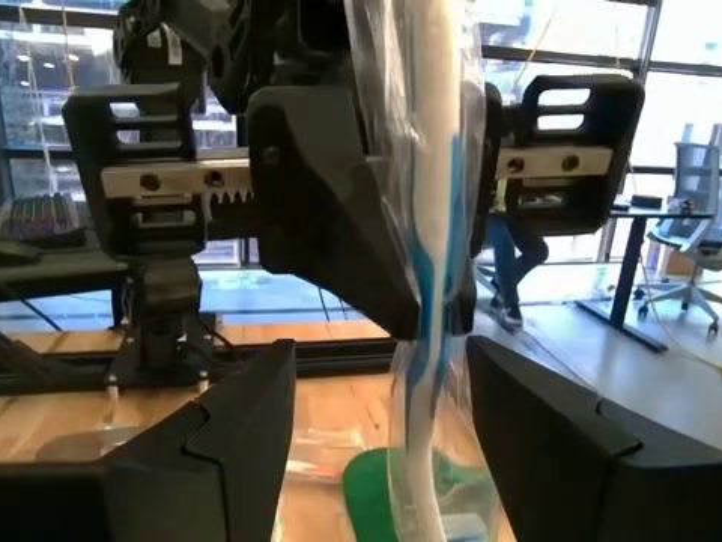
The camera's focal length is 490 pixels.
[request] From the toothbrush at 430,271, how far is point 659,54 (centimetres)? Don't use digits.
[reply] Four hundred ninety-one centimetres.
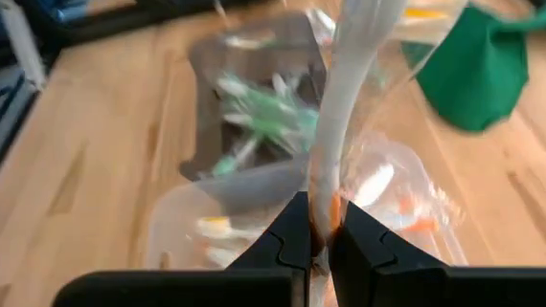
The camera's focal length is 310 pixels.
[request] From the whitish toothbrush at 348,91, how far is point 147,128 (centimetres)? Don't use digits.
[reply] Thirty-nine centimetres.
